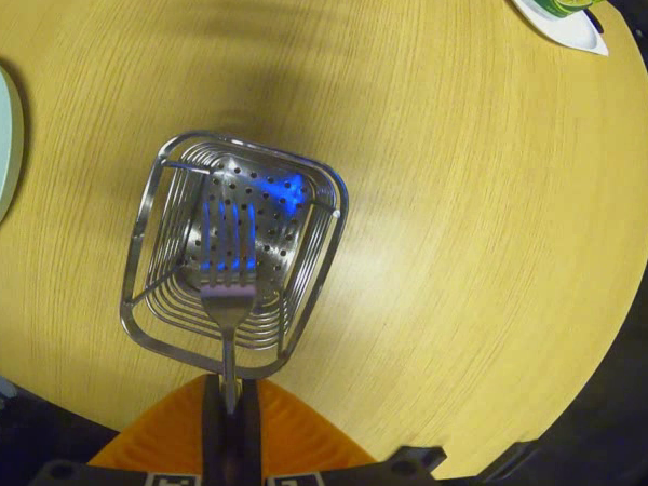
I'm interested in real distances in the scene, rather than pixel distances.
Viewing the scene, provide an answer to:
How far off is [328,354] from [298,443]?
0.498 ft

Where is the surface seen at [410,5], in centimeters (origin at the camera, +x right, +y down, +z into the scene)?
(8.6, -21.2, 21.7)

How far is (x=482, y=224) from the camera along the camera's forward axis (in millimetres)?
243

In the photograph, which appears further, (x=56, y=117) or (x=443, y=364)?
(x=443, y=364)

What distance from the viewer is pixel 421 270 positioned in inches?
9.47

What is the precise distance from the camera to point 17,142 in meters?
0.175

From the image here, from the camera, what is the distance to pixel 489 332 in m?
0.256

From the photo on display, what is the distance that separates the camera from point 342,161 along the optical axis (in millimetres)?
224

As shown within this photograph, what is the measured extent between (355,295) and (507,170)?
15.8 centimetres

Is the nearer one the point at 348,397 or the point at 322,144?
the point at 322,144

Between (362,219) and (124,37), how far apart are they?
0.233 meters

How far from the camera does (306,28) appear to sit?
0.209m

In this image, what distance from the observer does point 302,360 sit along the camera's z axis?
23.8 cm

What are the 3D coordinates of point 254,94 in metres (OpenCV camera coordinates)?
(-0.041, -0.112, 0.211)

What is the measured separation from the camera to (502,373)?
266mm

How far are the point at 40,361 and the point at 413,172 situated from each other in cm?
34.9

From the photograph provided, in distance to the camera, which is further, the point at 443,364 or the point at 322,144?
the point at 443,364
